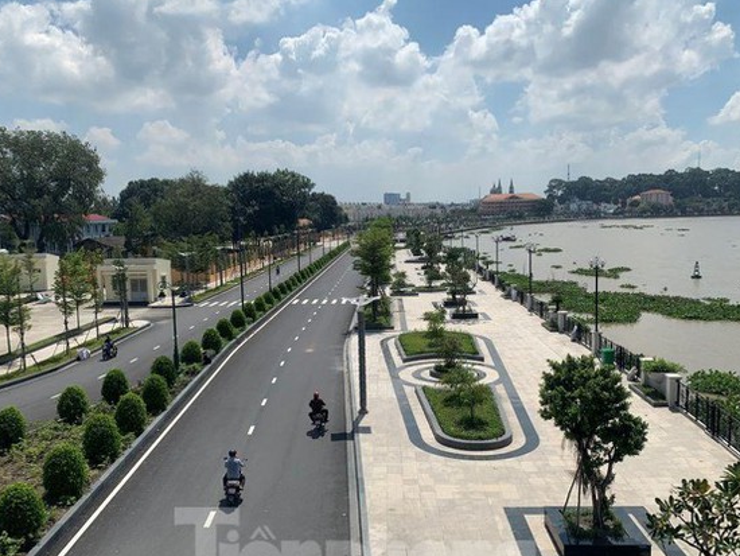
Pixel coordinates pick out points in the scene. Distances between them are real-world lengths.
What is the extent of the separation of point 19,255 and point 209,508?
55422 millimetres

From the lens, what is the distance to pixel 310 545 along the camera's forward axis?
13.9 m

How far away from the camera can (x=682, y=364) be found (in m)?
34.1

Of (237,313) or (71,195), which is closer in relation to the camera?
(237,313)

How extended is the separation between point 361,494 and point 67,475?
7.05m

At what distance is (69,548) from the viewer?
13.9 metres

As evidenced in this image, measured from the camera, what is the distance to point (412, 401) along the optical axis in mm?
24468

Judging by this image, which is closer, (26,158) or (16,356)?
(16,356)

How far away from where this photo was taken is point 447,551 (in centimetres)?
1345

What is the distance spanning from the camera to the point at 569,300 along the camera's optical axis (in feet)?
190

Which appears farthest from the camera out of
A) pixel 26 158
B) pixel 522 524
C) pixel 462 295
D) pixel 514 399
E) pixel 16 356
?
pixel 26 158

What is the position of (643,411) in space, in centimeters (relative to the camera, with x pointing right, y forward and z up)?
(927, 2275, -452)

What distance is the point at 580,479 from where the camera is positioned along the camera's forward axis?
13.6 m

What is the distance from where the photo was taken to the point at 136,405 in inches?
819

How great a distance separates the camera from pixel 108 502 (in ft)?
52.9

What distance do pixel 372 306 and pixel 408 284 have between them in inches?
735

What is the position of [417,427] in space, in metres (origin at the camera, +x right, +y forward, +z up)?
(1.54, 21.45, -4.81)

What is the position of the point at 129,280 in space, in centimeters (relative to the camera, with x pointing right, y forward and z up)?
(-2016, 5570, -24)

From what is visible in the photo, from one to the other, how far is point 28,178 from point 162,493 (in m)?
70.4

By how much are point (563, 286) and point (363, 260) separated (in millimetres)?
29464

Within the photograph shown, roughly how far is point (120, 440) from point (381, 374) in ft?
41.1

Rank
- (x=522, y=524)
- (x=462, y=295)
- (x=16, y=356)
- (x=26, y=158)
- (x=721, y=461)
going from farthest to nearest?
(x=26, y=158) > (x=462, y=295) > (x=16, y=356) > (x=721, y=461) > (x=522, y=524)

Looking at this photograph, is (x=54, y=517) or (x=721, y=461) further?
(x=721, y=461)
